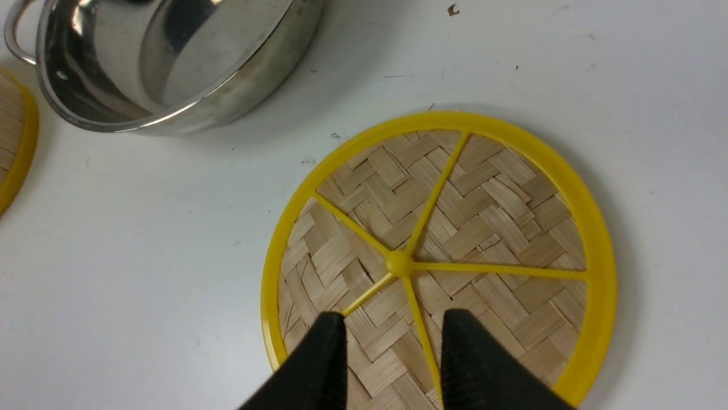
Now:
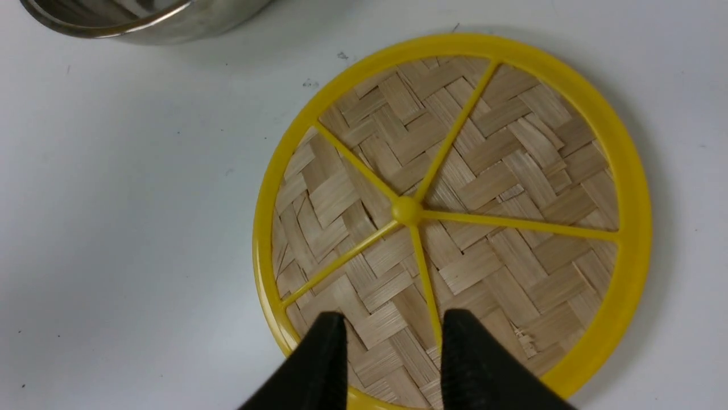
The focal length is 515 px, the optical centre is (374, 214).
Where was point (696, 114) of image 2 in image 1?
[641, 166]
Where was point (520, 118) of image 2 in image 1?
[491, 178]
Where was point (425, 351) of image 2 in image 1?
[425, 393]
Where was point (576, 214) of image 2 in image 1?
[548, 258]
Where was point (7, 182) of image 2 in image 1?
[28, 267]
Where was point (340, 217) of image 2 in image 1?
[340, 275]
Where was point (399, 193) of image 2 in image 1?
[391, 249]
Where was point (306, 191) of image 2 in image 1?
[308, 254]
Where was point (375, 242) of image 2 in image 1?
[373, 294]
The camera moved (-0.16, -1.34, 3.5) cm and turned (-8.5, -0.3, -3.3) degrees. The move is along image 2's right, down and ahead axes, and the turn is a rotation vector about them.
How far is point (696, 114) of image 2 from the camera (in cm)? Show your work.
In image 1: (641, 166)
Lens distortion: small
Without the rotation = (641, 166) rotated by (8.5, 0.3, 3.3) degrees = (655, 103)
Shift in x = 655 - 696 = -41 px
Pixels from centre = 655 - 374 = 281 px
Depth = (focal length × move right - pixels from centre × move ahead) / shift = (515 × (-0.16) - 281 × 3.5) / (-41) = (-82.4 - 983.5) / (-41) = -1065.9 / (-41) = 26.0 cm
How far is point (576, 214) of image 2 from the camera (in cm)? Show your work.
In image 1: (548, 258)
Lens distortion: small
Without the rotation = (548, 258) rotated by (8.5, 0.3, 3.3) degrees = (550, 192)
Shift in x = 550 - 576 = -26 px
Pixels from centre = 550 - 374 = 176 px
Depth = (focal length × move right - pixels from centre × move ahead) / shift = (515 × (-0.16) - 176 × 3.5) / (-26) = (-82.4 - 616) / (-26) = -698.4 / (-26) = 26.9 cm
